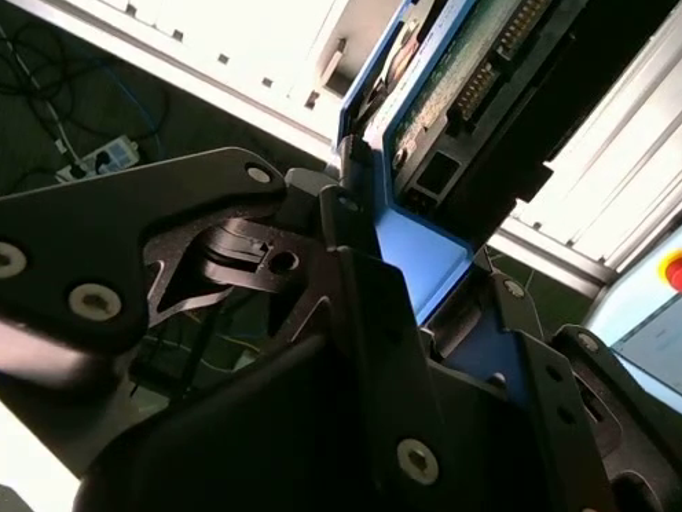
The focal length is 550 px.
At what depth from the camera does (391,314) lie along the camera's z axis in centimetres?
8.8

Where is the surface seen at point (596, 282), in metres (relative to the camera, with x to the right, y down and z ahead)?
(0.256, 0.027, 0.537)

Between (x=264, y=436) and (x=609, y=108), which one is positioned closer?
(x=264, y=436)

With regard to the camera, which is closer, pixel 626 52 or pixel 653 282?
pixel 626 52

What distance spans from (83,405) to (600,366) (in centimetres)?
9.8

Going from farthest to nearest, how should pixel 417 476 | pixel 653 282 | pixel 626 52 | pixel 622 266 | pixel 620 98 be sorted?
pixel 622 266, pixel 653 282, pixel 620 98, pixel 626 52, pixel 417 476

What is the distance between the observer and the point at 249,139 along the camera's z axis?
1360mm

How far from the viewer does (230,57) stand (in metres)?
0.441

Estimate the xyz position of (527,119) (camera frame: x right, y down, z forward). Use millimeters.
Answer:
(41, -30, 116)

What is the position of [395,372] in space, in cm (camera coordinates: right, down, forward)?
(0.8, 1.7, 7.8)

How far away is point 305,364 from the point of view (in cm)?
8.1

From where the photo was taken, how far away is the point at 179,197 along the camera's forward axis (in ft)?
0.307

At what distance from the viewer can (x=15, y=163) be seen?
1.419m

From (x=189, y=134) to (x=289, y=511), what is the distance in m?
1.394

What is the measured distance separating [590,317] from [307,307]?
0.499m

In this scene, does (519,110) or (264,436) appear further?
(519,110)

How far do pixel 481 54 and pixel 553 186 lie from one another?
398mm

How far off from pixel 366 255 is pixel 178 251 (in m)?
0.033

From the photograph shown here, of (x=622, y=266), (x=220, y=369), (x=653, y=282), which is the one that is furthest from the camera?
(x=220, y=369)

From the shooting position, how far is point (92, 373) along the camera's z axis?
6.8 centimetres

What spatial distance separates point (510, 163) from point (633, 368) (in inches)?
20.25

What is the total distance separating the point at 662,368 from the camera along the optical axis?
54.6 centimetres

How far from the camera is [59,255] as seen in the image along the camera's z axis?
7.3 centimetres
